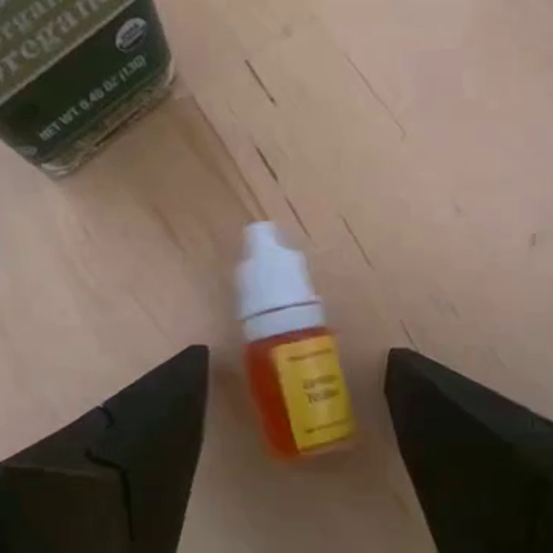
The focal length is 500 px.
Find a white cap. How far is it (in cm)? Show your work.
Location: (271, 275)
Edges: (238, 284), (306, 270)
Size in the image = √((306 − 238)² + (284 − 270)²) = 69 px
Actual size ≈ 1.4 cm
Distance from the camera = focal length × actual size / size in the image = 500 × 1.4 / 69 = 10.1 cm
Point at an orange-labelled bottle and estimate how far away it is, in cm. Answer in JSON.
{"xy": [301, 398], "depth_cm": 9.5}
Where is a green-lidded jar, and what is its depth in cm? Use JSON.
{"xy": [52, 66], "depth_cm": 8.9}
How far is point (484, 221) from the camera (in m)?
0.117
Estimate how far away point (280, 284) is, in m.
0.101
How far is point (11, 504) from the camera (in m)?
0.038
